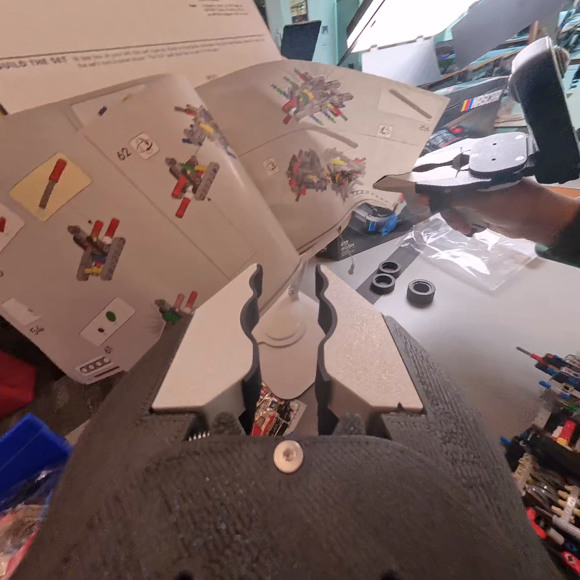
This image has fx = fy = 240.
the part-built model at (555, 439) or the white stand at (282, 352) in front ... the part-built model
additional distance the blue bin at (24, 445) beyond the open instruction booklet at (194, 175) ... 77mm
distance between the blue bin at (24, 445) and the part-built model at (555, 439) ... 553mm
